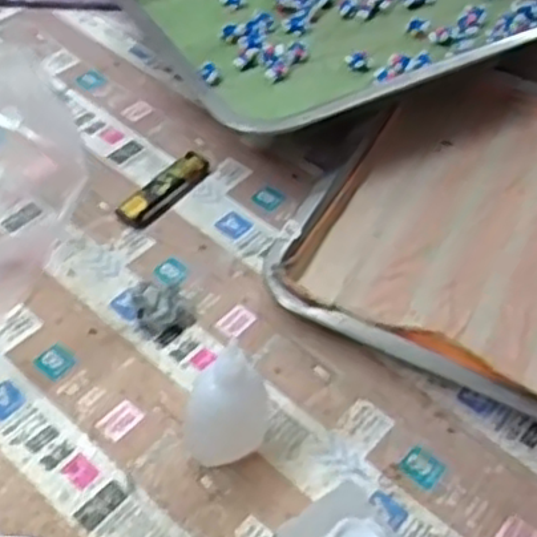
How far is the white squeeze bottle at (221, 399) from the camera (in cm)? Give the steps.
Endpoints: (226, 347), (226, 466)
Real size ≈ 6.1 cm
Apparent size = 466 - 347 = 119 px
Focal length ≈ 830 px
Depth = focal length · real size / apparent size = 830 · 6.1 / 119 = 42.5 cm
